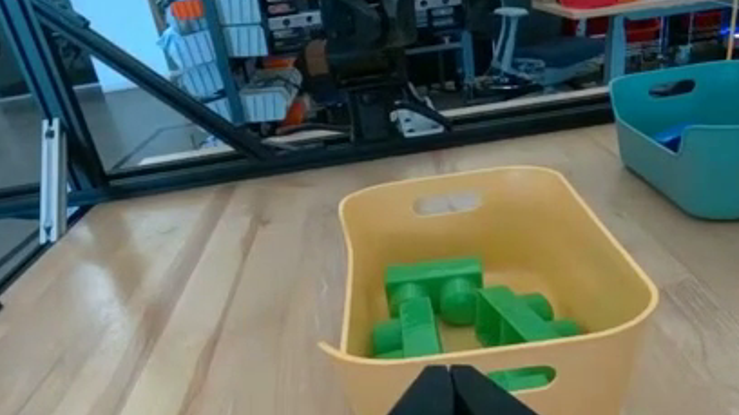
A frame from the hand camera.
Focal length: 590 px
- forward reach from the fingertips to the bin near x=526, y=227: 10.9 in
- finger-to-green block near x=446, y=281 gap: 9.9 in
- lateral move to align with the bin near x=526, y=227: Right by 3.1 in
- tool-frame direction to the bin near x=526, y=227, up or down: Down
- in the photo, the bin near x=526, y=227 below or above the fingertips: Above
